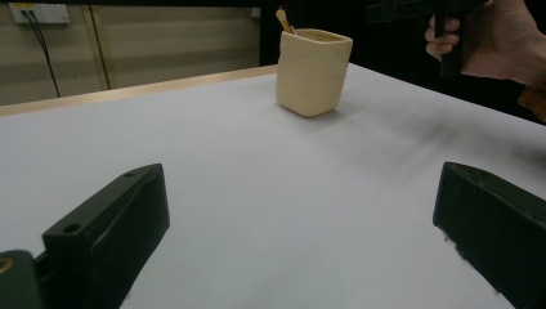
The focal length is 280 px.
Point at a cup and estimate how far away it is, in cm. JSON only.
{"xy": [316, 50], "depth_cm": 36.0}
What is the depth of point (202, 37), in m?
1.628
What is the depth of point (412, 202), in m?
0.278
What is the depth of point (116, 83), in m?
1.419
